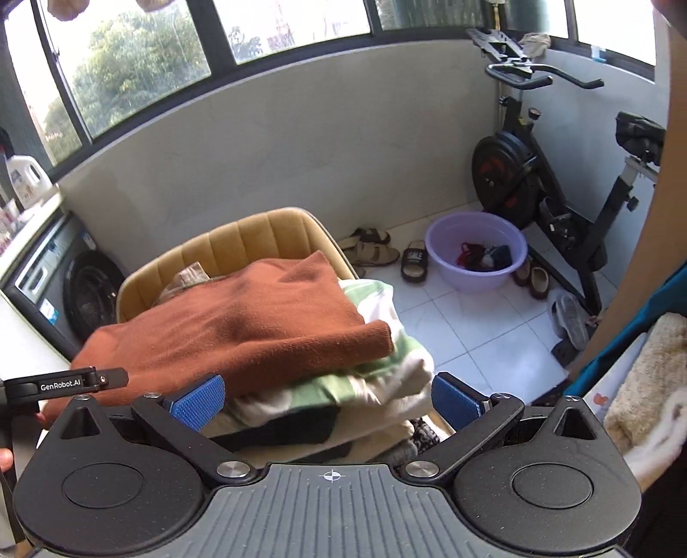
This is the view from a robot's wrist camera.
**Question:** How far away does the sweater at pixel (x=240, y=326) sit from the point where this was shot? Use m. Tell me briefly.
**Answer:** Roughly 0.32m from the viewpoint.

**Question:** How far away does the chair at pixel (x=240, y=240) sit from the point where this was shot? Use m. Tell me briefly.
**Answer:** Roughly 0.48m from the viewpoint.

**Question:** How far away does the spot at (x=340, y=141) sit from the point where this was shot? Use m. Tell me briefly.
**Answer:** Roughly 1.35m from the viewpoint.

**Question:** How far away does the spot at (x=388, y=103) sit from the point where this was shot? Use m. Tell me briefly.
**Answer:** Roughly 1.26m from the viewpoint.

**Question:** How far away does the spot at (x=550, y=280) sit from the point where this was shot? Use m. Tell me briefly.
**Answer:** Roughly 1.20m from the viewpoint.

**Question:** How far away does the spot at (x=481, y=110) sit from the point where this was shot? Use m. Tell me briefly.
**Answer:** Roughly 1.34m from the viewpoint.

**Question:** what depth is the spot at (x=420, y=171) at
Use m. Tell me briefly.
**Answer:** I'd say 1.53m.

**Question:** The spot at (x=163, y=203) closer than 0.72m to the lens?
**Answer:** No.

